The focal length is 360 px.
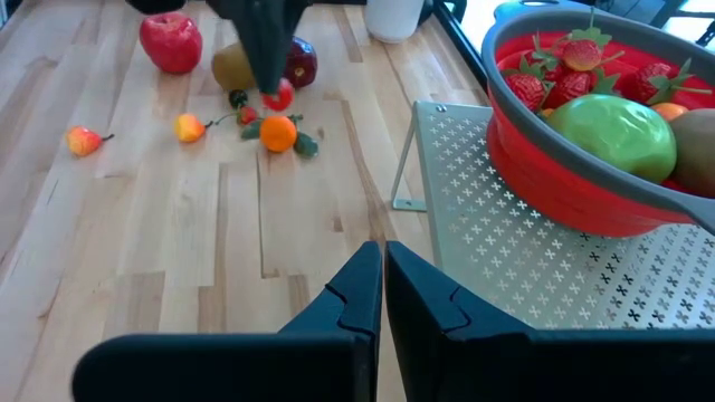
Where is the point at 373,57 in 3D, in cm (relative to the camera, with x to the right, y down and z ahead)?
(3.2, -23.8, 60.2)

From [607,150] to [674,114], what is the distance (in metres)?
0.099

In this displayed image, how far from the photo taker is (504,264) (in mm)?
227

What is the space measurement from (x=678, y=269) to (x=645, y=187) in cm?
11.1

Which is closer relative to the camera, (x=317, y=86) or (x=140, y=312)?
(x=140, y=312)

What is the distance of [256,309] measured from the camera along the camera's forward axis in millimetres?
328

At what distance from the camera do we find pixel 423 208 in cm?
41.9

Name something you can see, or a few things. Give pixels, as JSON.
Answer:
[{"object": "small round red fruit", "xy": [280, 97]}]

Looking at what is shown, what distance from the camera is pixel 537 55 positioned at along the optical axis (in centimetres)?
27.4

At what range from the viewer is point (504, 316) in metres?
0.062

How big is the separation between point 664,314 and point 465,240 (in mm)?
121

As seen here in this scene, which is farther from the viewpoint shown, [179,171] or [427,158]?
[179,171]

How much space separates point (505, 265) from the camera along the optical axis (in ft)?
0.743

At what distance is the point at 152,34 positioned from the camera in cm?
47.2

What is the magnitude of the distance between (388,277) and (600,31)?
0.312 metres

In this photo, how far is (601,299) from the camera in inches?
8.49

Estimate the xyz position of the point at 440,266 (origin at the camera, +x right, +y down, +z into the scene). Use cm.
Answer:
(5.3, 4.1, 22.5)

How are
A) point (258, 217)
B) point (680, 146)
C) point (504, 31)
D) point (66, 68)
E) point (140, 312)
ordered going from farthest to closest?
1. point (66, 68)
2. point (258, 217)
3. point (140, 312)
4. point (504, 31)
5. point (680, 146)
